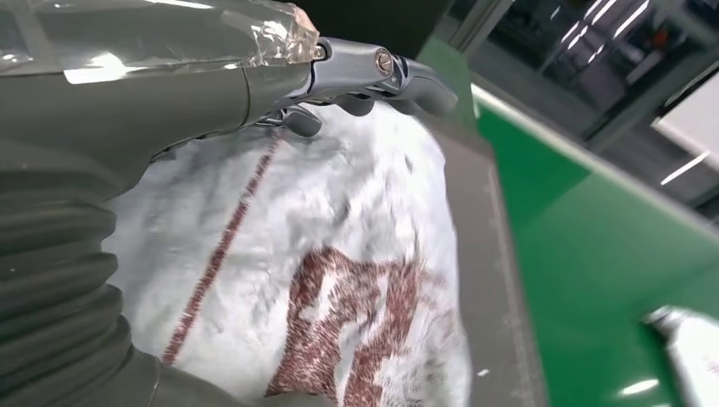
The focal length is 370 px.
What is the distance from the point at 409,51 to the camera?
329 millimetres
